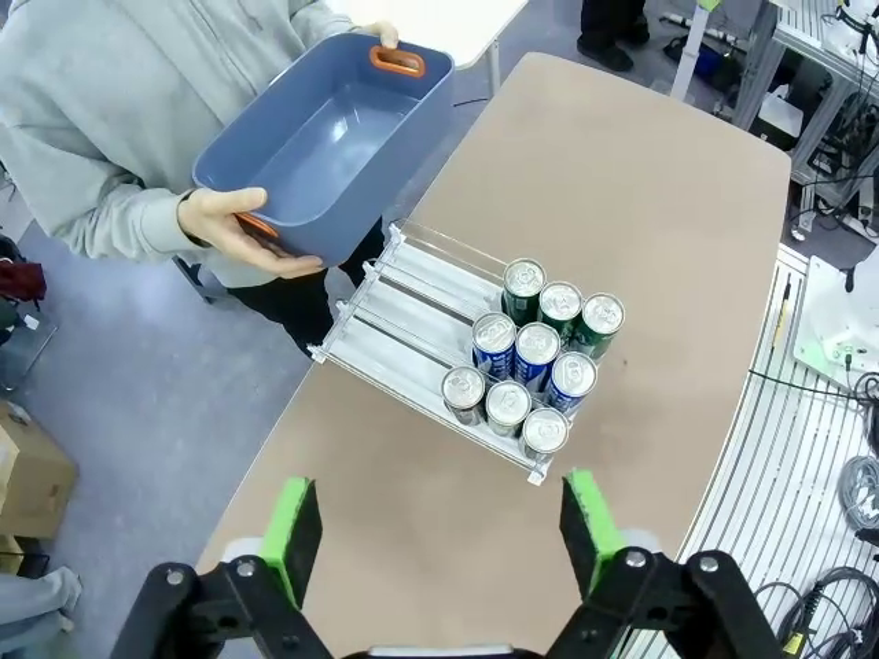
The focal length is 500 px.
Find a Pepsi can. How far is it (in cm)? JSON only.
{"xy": [539, 343], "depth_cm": 55.8}
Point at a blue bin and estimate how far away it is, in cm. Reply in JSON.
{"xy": [339, 131], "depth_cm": 59.1}
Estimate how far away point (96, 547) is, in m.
1.49
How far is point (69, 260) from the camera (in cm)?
205.3
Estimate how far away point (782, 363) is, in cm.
77.9
